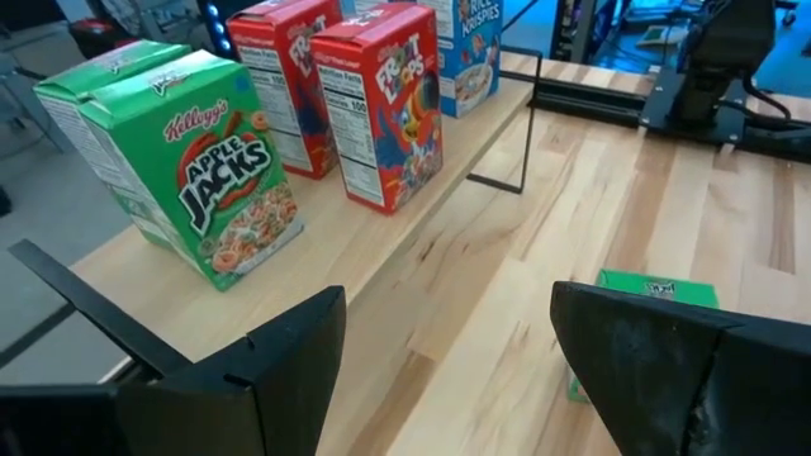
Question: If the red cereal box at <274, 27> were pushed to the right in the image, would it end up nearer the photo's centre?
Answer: yes

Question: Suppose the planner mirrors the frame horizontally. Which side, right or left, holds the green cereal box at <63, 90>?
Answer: right

